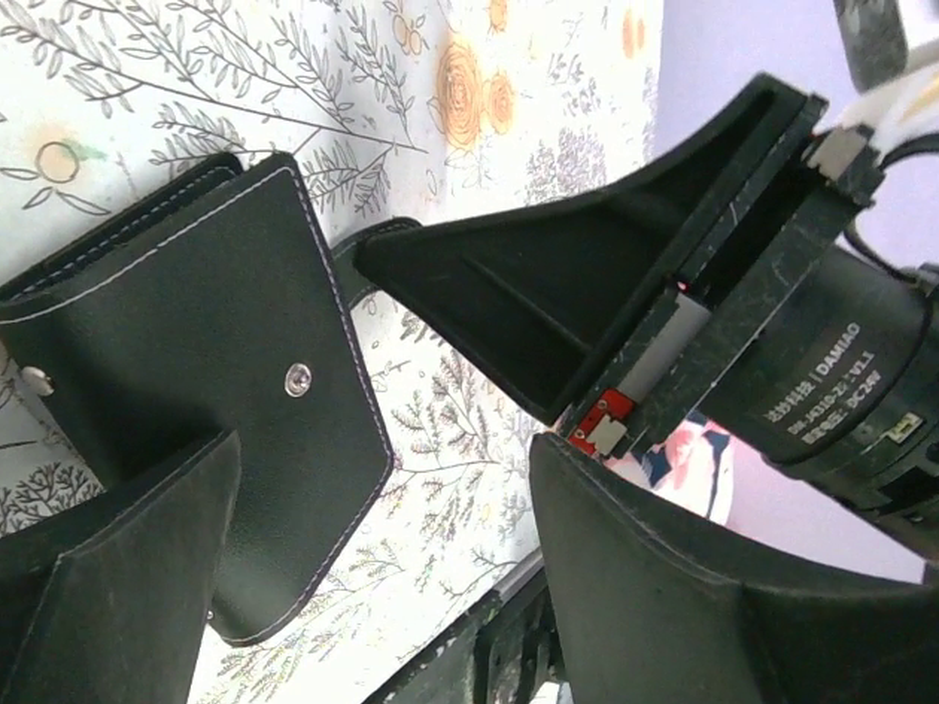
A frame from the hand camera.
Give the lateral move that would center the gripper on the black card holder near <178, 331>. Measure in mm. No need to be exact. Left: 43 millimetres.
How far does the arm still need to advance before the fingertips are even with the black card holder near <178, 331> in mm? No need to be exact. 9 millimetres.
